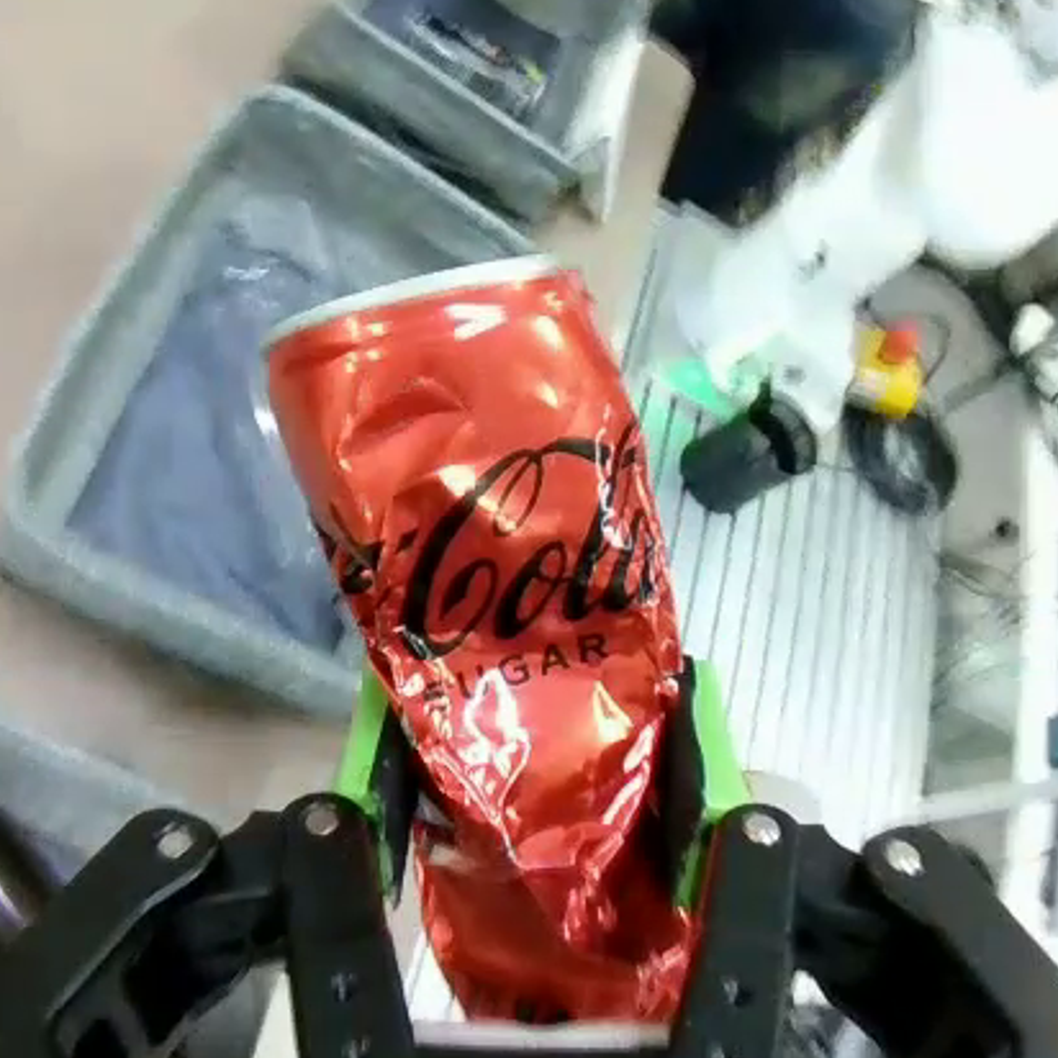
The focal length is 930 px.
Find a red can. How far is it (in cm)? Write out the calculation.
Location: (460, 435)
Edge pixels: (391, 691), (672, 608)
Span in the image = √((672 - 391)² + (691 - 608)²) = 293 px
Real span ≈ 4.1 cm
Depth = focal length × real span / span in the image = 930 × 4.1 / 293 = 13.0 cm
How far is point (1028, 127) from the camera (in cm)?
55.5
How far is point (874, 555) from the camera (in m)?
0.900
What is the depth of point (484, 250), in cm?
54.5
